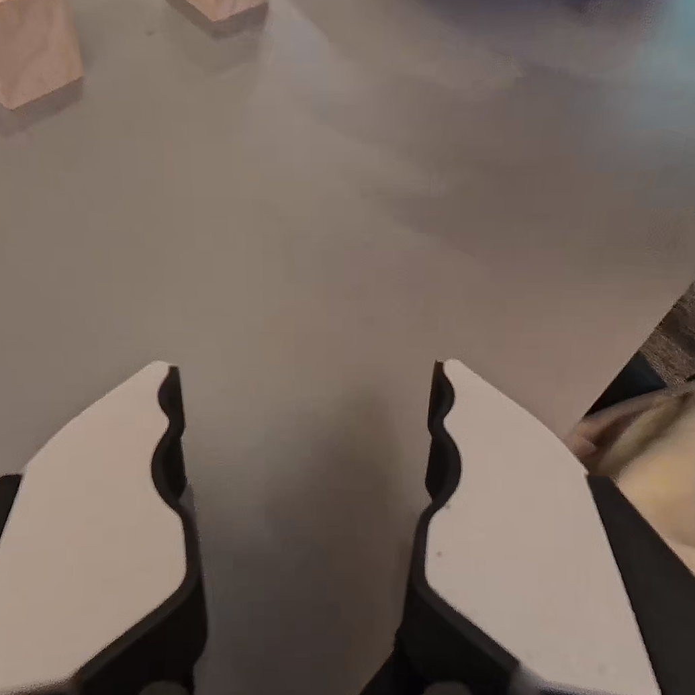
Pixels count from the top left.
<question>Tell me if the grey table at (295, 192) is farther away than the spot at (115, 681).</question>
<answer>yes</answer>
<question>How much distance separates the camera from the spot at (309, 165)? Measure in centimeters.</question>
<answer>24.9 cm</answer>
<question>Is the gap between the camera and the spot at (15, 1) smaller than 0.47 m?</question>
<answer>yes</answer>
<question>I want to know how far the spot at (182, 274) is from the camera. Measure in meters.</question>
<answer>0.205 m</answer>
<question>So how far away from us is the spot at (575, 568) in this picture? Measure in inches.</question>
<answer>2.9 in</answer>
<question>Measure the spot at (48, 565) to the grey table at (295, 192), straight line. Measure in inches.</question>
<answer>7.7 in</answer>
